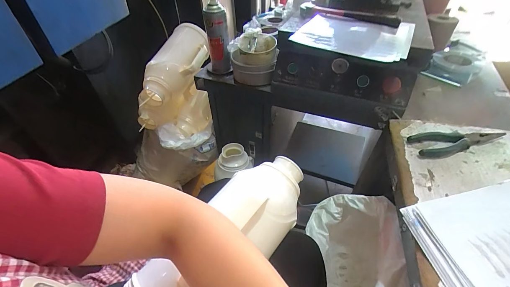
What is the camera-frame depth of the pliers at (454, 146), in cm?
46.4
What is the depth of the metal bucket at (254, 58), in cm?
70.7
